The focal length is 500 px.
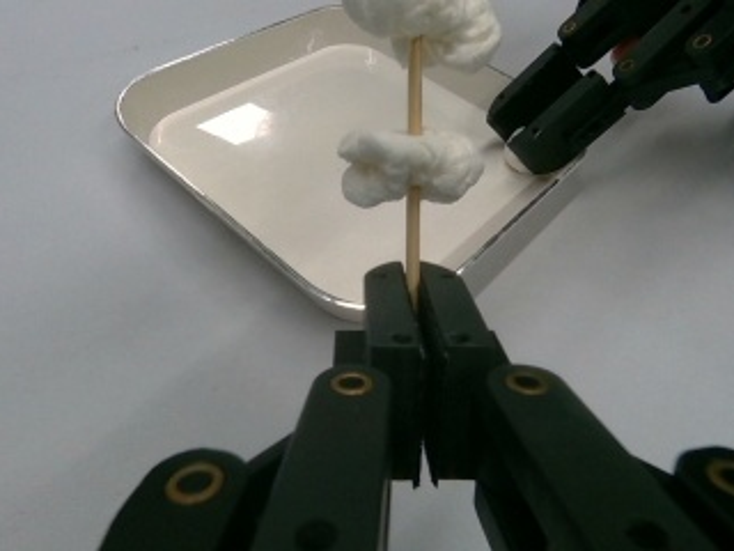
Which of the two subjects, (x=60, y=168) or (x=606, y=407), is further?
(x=60, y=168)

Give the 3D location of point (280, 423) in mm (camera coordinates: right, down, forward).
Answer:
(-24, 41, 138)

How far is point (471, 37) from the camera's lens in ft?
0.33

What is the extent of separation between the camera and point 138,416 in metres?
0.13

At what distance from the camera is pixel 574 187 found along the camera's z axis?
0.715 ft

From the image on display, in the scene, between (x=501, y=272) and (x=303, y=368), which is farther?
(x=501, y=272)

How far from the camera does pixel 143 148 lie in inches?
6.90

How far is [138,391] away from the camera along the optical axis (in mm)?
138

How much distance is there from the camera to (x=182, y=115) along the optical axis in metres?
0.21

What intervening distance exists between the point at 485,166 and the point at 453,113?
0.04 meters

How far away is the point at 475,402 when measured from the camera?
0.07 meters

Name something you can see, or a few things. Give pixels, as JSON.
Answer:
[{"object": "thin wooden skewer", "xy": [414, 216]}]

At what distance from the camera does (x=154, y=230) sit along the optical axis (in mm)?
174

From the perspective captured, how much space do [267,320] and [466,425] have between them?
0.10 m

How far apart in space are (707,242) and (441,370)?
0.18 m

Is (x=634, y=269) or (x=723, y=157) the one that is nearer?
(x=634, y=269)

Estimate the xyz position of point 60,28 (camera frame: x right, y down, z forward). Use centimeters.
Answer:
(-15.5, -12.5, 24.7)

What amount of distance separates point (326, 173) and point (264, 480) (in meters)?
0.16
